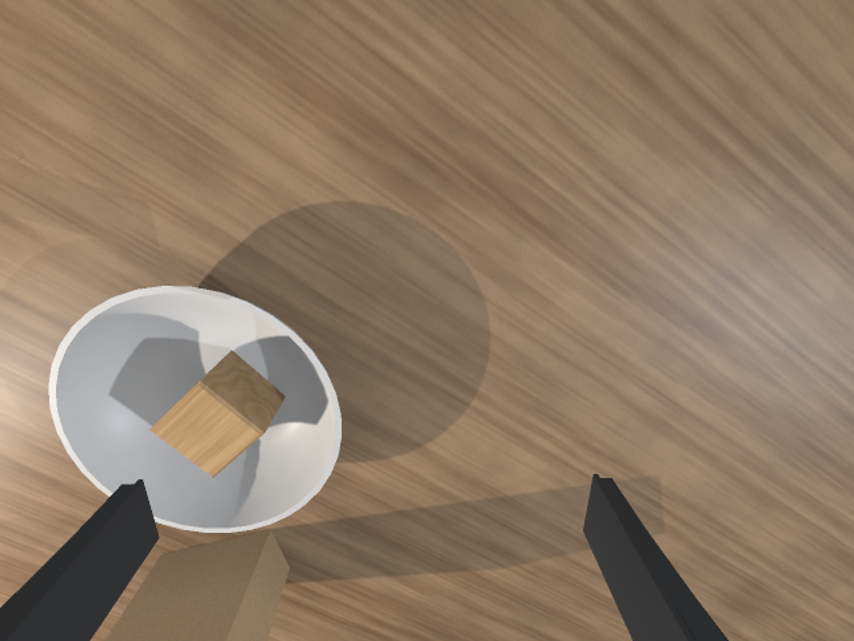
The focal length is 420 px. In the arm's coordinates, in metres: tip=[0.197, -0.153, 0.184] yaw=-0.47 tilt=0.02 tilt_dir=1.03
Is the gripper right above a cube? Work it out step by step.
Cube: pixel (220, 414)
Where the gripper would land: (394, 326)
Error right in the picture: about -0.075 m
Error up in the picture: about -0.026 m
Picture right, in the arm's axes = (cos(yaw), sin(yaw)) = (cos(-0.47), sin(-0.47)) = (0.892, -0.453)
Picture up, in the arm's axes = (-sin(yaw), cos(yaw)) = (0.453, 0.892)
Move = error right * picture right + error up * picture up = -0.075 * (0.892, -0.453) + (-0.026) * (0.453, 0.892) = (-0.079, 0.011) m
New position = tip + move = (0.197, -0.153) + (-0.079, 0.011) = (0.118, -0.142) m
Distance to move = sqrt((-0.079)^2 + 0.011^2) = 0.080 m
Lined up (within 0.02 m)? 0.080 >= 0.02, so no
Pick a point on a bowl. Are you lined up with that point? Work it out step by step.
Bowl: pixel (155, 369)
Where the gripper would land: (394, 326)
Error right in the picture: about -0.122 m
Error up in the picture: about -0.020 m
Picture right, in the arm's axes = (cos(yaw), sin(yaw)) = (cos(-0.47), sin(-0.47)) = (0.892, -0.453)
Picture up, in the arm's axes = (-sin(yaw), cos(yaw)) = (0.453, 0.892)
Move = error right * picture right + error up * picture up = -0.122 * (0.892, -0.453) + (-0.020) * (0.453, 0.892) = (-0.118, 0.037) m
New position = tip + move = (0.197, -0.153) + (-0.118, 0.037) = (0.079, -0.116) m
Distance to move = sqrt((-0.118)^2 + 0.037^2) = 0.124 m
Lined up (within 0.02 m)? 0.124 >= 0.02, so no
